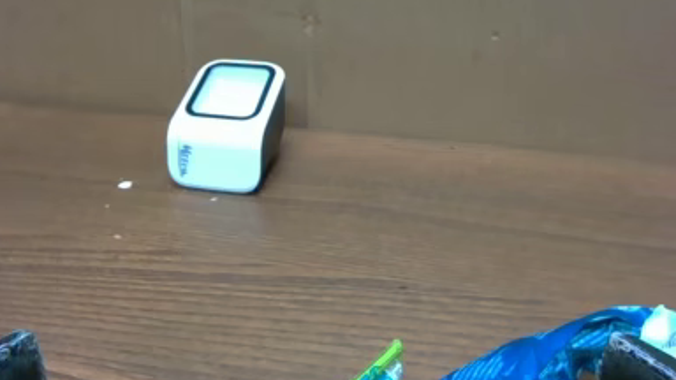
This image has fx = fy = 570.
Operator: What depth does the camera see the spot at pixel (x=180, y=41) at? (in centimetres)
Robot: Somewhere near 63.4 cm.
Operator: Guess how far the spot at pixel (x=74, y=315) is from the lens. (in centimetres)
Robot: I'd estimate 37.1 cm.
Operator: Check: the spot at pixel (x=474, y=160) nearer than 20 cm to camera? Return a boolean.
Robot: False
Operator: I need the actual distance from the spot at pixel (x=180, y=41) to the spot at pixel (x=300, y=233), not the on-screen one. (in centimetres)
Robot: It's about 30.6 cm.
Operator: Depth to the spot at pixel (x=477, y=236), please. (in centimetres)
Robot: Looks like 46.0 cm.
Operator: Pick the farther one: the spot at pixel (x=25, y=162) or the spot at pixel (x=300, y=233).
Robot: The spot at pixel (x=25, y=162), it's more distant.
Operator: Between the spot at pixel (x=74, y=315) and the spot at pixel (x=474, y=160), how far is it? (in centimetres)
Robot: It comes to 38.9 cm.
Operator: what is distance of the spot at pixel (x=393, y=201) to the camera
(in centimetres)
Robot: Close to 50.6 cm.
